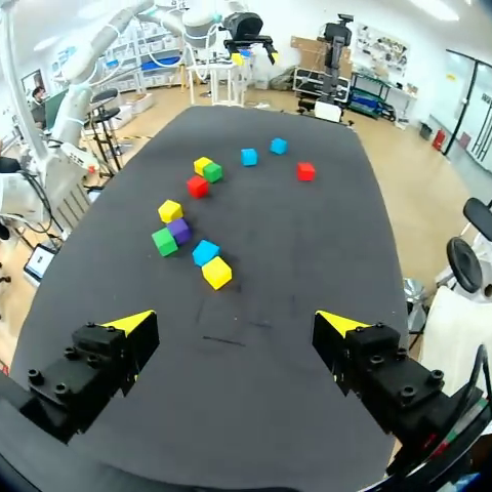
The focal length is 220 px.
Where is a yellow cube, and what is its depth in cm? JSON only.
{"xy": [217, 272], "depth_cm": 29.8}
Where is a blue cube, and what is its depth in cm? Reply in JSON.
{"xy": [206, 251], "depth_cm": 31.8}
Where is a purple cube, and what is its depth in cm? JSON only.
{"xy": [178, 228], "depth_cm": 34.2}
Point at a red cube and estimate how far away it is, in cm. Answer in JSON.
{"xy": [305, 169], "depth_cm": 45.1}
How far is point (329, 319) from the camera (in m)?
0.087
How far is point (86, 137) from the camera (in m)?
2.130
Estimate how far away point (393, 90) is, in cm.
267.5
